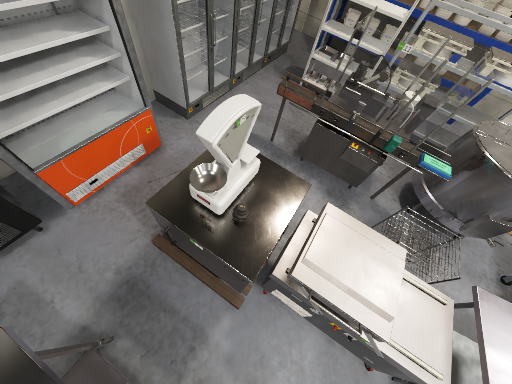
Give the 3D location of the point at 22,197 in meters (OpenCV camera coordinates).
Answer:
(-2.494, 0.059, 2.208)

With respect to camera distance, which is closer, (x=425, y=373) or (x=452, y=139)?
(x=425, y=373)

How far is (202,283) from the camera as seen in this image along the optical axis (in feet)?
6.735

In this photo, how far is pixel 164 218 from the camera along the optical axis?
4.169ft

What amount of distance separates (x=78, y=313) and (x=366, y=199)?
3.450 metres

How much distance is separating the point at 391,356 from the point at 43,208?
10.945ft

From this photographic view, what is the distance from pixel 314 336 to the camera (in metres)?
1.969

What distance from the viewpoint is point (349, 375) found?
185.4 cm

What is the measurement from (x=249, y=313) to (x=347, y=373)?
1009 mm

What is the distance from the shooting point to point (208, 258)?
4.569 ft

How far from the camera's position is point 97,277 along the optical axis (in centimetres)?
193.8

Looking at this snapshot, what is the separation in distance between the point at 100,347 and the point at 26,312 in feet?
2.299

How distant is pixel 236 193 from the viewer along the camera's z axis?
130.0 centimetres

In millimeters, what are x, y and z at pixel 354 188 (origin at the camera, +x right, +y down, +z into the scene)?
(1441, -51, 3025)

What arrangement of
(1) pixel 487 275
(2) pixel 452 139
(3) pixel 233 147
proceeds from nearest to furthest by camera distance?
(3) pixel 233 147 → (1) pixel 487 275 → (2) pixel 452 139

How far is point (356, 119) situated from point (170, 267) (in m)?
2.507

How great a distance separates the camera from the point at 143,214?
232.2 cm

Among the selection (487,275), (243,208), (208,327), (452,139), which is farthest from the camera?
(452,139)

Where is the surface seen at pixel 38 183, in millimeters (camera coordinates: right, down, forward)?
(-1854, -72, 1762)

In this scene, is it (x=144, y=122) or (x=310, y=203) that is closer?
(x=144, y=122)

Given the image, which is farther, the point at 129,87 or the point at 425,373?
the point at 129,87

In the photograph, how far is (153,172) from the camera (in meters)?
2.626

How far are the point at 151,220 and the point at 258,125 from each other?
2.163m
